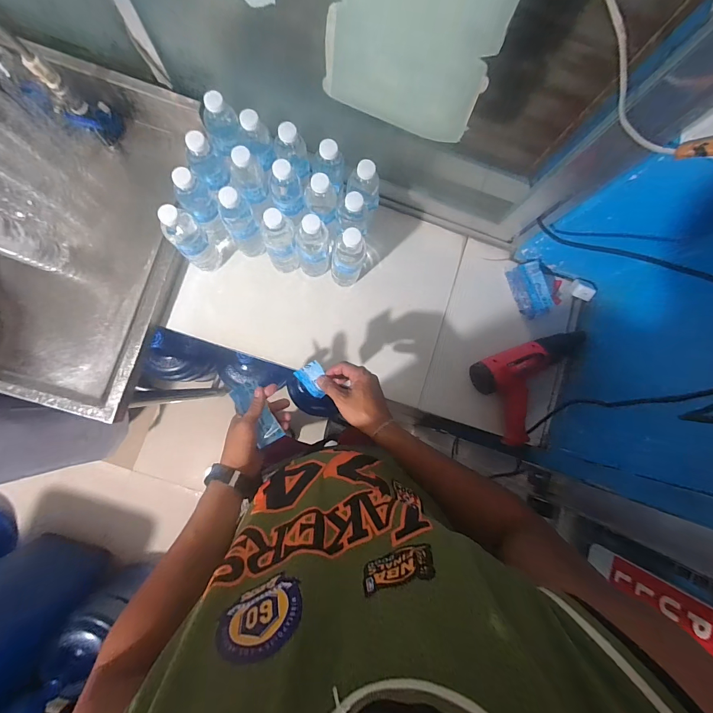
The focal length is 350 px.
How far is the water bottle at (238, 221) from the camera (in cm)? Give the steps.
Opposite edges: (223, 187), (256, 256)
True size ≈ 15.0 cm
Size in pixels = √((256 − 223)² + (256 − 187)²) = 76 px
Distance from the camera = focal length × true size ÷ size in pixels = 350 × 15.0 ÷ 76 = 69.1 cm
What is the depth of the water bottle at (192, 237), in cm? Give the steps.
Opposite edges: (159, 207), (218, 268)
True size ≈ 16.2 cm
Size in pixels = √((218 − 159)² + (268 − 207)²) = 85 px
Distance from the camera = focal length × true size ÷ size in pixels = 350 × 16.2 ÷ 85 = 66.7 cm
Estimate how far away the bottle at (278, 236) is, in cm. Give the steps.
Opposite edges: (274, 207), (284, 273)
True size ≈ 13.1 cm
Size in pixels = √((284 − 274)² + (273 − 207)²) = 67 px
Distance from the camera = focal length × true size ÷ size in pixels = 350 × 13.1 ÷ 67 = 68.4 cm
